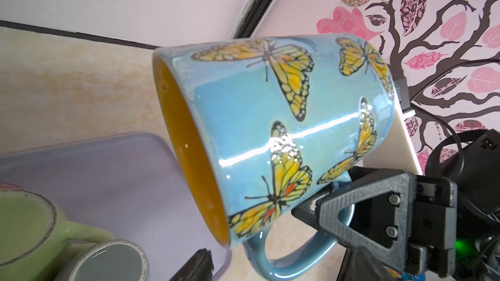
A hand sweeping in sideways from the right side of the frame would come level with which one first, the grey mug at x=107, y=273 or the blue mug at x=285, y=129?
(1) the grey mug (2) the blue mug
2
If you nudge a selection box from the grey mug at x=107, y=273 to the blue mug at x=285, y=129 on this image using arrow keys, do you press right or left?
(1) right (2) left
1
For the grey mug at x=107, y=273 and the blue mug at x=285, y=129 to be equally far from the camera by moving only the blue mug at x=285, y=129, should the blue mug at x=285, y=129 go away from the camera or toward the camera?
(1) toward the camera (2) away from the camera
2
